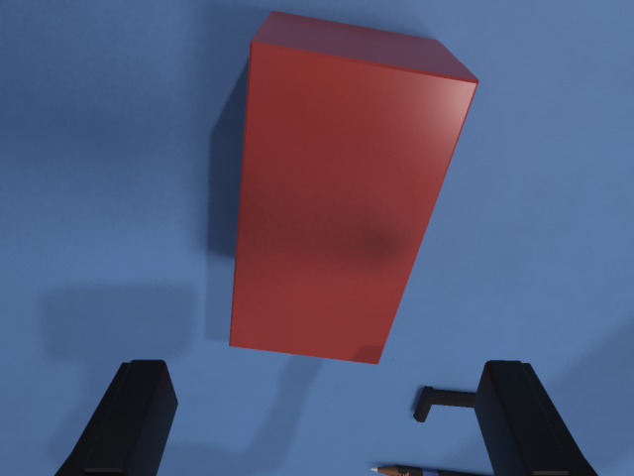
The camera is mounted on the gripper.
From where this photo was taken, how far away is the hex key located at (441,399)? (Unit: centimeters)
Around 27.7 centimeters.

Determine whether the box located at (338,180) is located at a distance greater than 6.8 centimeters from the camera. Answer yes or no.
Yes

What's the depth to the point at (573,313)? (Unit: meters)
Its depth is about 0.244 meters.

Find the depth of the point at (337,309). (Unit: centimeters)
Roughly 16.9 centimeters from the viewpoint.

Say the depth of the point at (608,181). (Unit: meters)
About 0.199 meters.

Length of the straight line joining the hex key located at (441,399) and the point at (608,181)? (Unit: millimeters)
Straight line: 156 millimeters.

